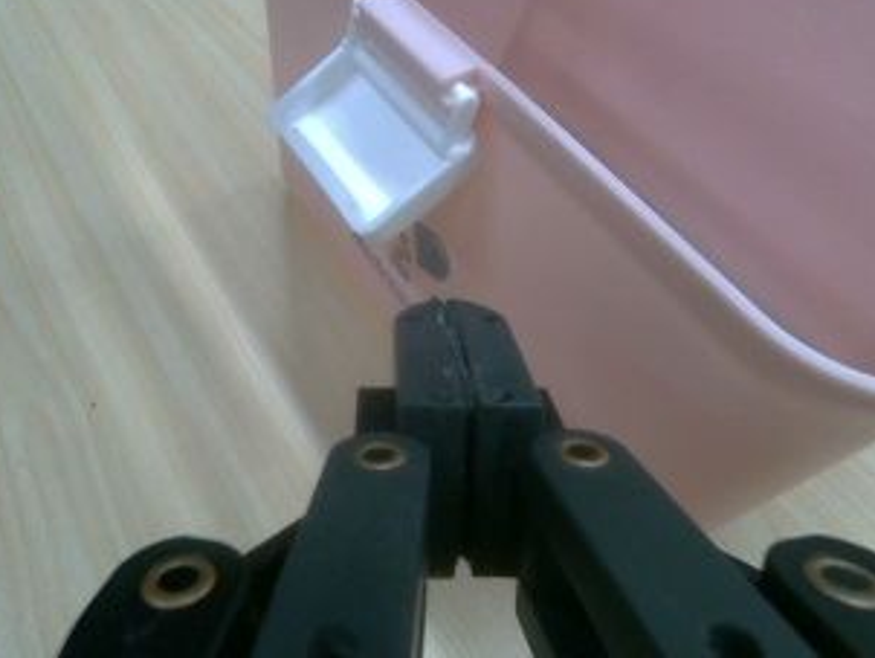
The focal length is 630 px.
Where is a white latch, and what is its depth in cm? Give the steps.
Location: (372, 117)
Edges: (317, 180), (456, 41)
Span in the image = √((456 − 317)² + (180 − 41)²) = 197 px
Real span ≈ 4.1 cm
Depth = focal length × real span ÷ span in the image = 630 × 4.1 ÷ 197 = 13.1 cm
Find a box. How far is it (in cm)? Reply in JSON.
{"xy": [696, 184], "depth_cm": 26.7}
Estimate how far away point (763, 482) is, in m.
0.12
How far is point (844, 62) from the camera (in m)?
0.20
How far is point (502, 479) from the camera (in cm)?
7.6
